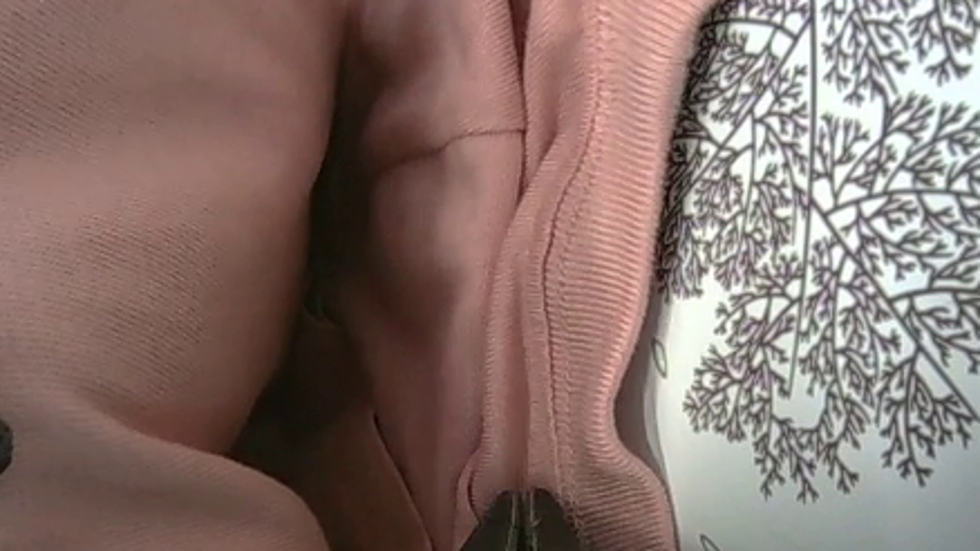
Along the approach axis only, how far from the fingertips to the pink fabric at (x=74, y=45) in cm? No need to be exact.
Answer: Around 1 cm
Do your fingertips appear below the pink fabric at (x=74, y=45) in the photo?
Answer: Yes
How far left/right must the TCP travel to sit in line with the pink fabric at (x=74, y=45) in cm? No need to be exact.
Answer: 5 cm left
